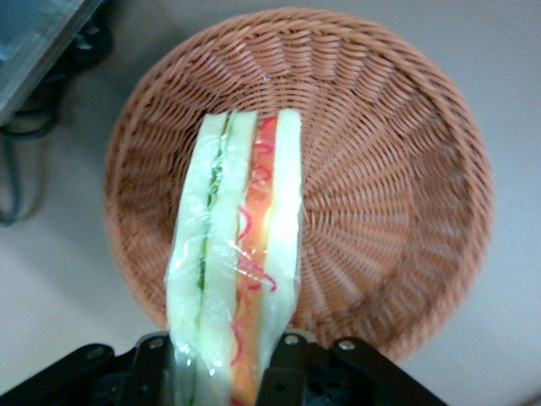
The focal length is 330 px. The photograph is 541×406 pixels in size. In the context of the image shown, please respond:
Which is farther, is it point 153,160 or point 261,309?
point 153,160

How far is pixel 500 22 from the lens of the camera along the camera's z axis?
0.806 ft

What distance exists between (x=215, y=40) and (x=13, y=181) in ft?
0.843

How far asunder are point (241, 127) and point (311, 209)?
0.455 ft

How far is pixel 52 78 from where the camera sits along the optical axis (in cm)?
28.3

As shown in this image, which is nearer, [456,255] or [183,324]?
[183,324]

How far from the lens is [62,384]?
0.092m

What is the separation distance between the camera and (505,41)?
0.813 feet

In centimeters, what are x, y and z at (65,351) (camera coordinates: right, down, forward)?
(-24.1, 16.7, 37.8)

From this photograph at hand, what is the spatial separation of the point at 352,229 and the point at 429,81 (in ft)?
0.415

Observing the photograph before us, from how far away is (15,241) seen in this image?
0.348 m

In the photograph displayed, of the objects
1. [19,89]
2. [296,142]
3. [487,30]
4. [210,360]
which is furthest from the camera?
[487,30]

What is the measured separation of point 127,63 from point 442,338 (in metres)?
0.388

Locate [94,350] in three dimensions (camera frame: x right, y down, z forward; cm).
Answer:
(-5.8, 4.7, 10.7)

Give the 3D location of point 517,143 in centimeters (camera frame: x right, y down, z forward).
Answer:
(19.8, -5.2, 26.4)

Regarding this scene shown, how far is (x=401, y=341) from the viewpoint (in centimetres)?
25.8

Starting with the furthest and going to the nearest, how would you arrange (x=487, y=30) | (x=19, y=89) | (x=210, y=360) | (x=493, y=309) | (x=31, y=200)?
1. (x=31, y=200)
2. (x=493, y=309)
3. (x=487, y=30)
4. (x=19, y=89)
5. (x=210, y=360)

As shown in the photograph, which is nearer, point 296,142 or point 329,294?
point 296,142

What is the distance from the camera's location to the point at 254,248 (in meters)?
0.128

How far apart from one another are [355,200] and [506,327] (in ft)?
0.631

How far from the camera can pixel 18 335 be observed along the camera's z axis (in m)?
0.381

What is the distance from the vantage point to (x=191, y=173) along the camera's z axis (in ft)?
0.475

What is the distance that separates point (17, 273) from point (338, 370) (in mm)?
397
